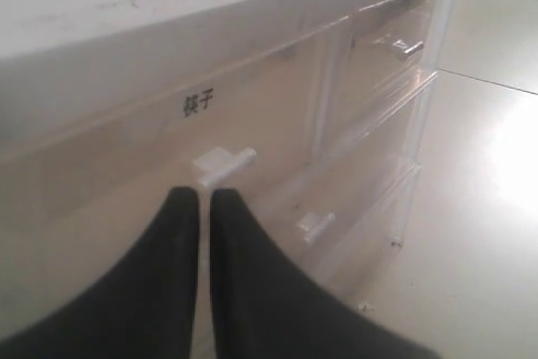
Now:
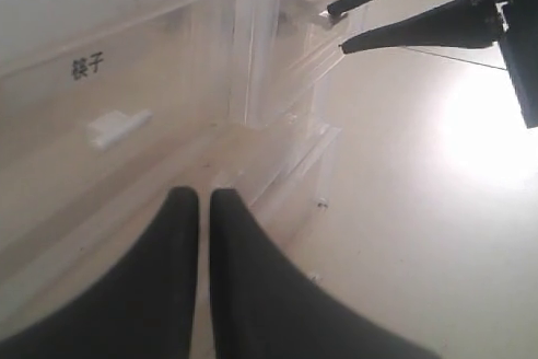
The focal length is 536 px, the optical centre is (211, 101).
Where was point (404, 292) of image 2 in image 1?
[467, 337]
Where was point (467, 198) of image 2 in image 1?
[534, 241]
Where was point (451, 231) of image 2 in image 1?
[517, 275]
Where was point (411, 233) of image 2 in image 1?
[475, 275]
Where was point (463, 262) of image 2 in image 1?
[530, 309]
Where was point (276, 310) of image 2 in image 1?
on the gripper
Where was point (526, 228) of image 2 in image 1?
out of view
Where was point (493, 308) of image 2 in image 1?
out of view
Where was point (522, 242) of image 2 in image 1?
out of view
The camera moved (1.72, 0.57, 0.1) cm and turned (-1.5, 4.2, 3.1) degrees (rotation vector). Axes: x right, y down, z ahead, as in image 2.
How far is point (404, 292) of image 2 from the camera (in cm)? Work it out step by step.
Same point in image 1: (467, 337)
Lens distortion: small
Without the rotation = (467, 337) rotated by (1.5, -4.2, -3.1) degrees = (429, 301)
Shift in x = 429 - 404 = 25 px
Pixels from centre = 429 - 211 = 218 px
Depth = (focal length · move right - pixels from centre · move ahead) / shift = (536 · 1.72 - 218 · 0.1) / 25 = (921.92 - 21.8) / 25 = 900.12 / 25 = 36.0 cm
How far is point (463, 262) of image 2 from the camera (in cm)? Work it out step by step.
Same point in image 1: (530, 309)
Lens distortion: small
Without the rotation = (530, 309) rotated by (1.5, -4.2, -3.1) degrees = (486, 270)
Shift in x = 486 - 463 = 23 px
Pixels from centre = 486 - 211 = 275 px
Depth = (focal length · move right - pixels from centre · move ahead) / shift = (536 · 1.72 - 275 · 0.1) / 23 = (921.92 - 27.5) / 23 = 894.42 / 23 = 38.9 cm
